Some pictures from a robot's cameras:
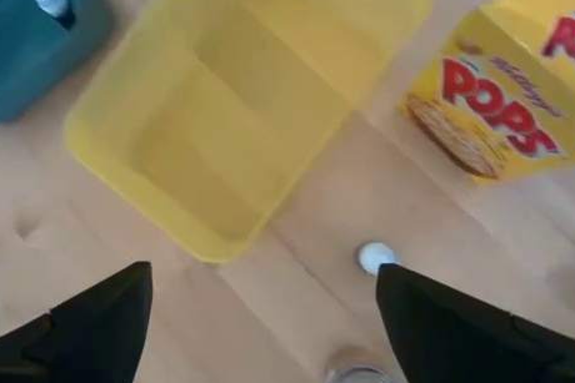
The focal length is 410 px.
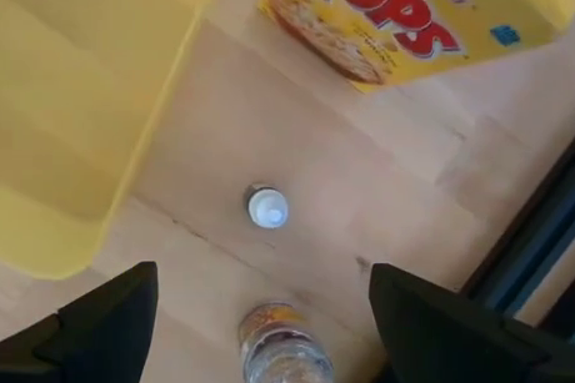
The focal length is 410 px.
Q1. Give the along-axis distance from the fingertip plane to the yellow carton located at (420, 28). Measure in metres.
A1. About 0.049 m

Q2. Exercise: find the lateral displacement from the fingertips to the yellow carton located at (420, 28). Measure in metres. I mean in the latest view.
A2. Right 0.052 m

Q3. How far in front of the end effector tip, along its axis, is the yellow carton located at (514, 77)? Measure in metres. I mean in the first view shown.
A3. About 0.066 m

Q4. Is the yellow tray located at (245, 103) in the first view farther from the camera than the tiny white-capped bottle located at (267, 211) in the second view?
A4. Yep

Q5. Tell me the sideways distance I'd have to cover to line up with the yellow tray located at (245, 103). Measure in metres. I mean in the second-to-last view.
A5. Left 0.001 m

